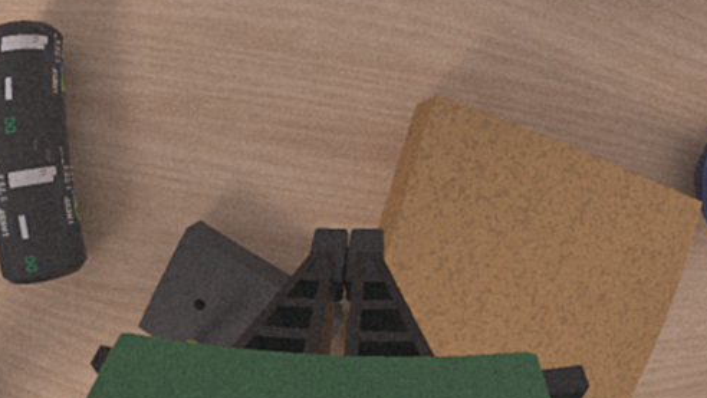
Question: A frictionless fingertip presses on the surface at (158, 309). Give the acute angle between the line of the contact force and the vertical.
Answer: approx. 0 deg

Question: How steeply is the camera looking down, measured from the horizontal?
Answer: approx. 83 deg

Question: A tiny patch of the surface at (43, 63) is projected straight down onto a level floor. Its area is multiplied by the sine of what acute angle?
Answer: approx. 19 deg

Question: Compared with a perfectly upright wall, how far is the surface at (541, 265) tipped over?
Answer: approx. 90 deg

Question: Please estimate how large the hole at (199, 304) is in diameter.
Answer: approx. 0.6 cm

